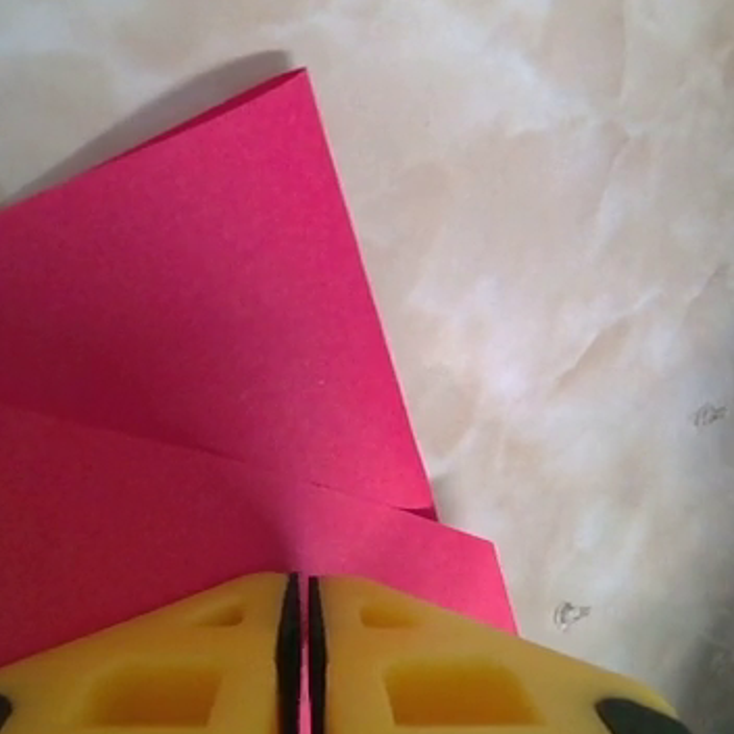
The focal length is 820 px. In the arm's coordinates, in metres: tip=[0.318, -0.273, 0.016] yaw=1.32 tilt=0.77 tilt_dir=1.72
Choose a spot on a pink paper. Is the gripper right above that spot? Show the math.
Pink paper: pixel (176, 295)
Where the gripper would land: (286, 603)
Error right in the picture ≈ -0.016 m
Error up in the picture ≈ 0.038 m
Picture right, in the arm's axes = (cos(yaw), sin(yaw)) = (cos(1.32), sin(1.32)) = (0.248, 0.969)
Picture up, in the arm's axes = (-sin(yaw), cos(yaw)) = (-0.969, 0.248)
Move = error right × picture right + error up × picture up = -0.016 × (0.248, 0.969) + 0.038 × (-0.969, 0.248) = (-0.041, -0.006) m
Target = tip + move = (0.318, -0.273) + (-0.041, -0.006) = (0.277, -0.279) m
Length of the move = √((-0.041)² + (-0.006)²) = 0.041 m
Lined up (within 0.02 m)? 0.041 ≥ 0.02, so no
